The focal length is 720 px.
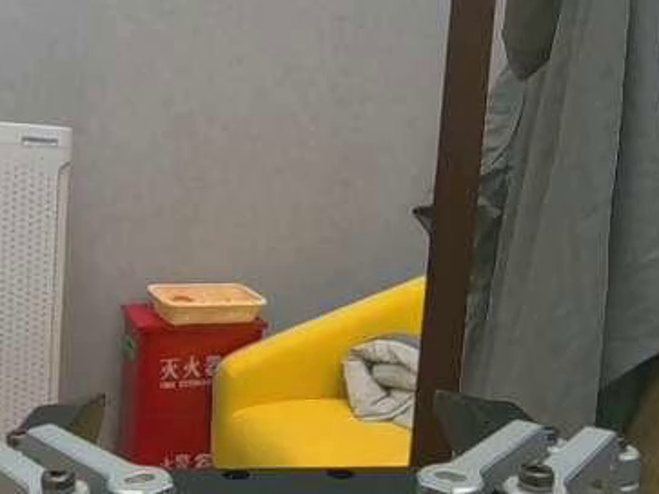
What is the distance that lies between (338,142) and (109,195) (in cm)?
58.5

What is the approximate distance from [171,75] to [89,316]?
569 millimetres

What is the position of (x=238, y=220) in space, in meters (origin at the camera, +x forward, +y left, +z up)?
(1.692, 0.218, 0.062)

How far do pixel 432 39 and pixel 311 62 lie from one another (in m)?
0.352

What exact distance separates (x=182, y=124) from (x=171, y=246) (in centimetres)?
27.8

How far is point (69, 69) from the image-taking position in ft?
4.770

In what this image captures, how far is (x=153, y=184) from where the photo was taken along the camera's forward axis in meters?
1.579

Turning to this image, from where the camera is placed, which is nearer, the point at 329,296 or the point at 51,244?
the point at 51,244

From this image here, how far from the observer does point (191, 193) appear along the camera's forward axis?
162.6 cm

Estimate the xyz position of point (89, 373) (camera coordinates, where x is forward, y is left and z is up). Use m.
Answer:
(1.540, 0.532, -0.281)

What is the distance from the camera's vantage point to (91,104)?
1.490 m

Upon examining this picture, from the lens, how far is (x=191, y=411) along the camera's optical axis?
56.09 inches

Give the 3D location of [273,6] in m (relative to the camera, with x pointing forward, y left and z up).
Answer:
(1.668, 0.133, 0.563)

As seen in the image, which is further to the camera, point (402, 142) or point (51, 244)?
point (402, 142)

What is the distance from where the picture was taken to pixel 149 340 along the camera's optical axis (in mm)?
1387

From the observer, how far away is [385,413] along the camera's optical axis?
1304 millimetres

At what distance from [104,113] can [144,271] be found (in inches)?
14.34

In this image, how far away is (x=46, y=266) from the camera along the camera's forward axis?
46.03 inches

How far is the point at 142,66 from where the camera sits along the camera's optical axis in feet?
5.024

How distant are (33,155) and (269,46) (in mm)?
716
